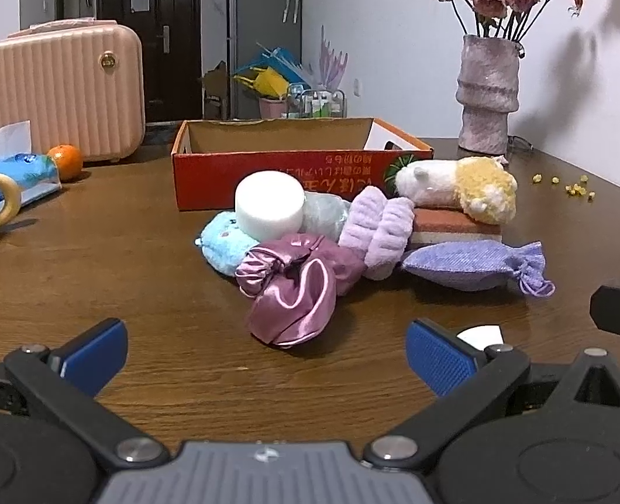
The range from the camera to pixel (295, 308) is 289 millimetres.
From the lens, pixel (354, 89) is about 2147 millimetres away.
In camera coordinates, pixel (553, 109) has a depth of 874 millimetres.
